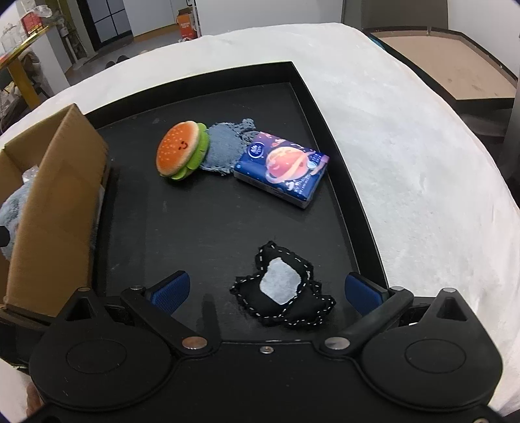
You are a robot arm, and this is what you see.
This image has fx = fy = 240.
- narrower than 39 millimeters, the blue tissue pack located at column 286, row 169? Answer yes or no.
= No.
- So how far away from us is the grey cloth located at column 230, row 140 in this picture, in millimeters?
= 229
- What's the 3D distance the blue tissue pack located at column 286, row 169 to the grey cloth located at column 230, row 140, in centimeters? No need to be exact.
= 7
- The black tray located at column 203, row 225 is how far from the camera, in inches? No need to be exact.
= 8
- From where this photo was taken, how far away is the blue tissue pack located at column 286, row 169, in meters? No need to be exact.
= 0.20
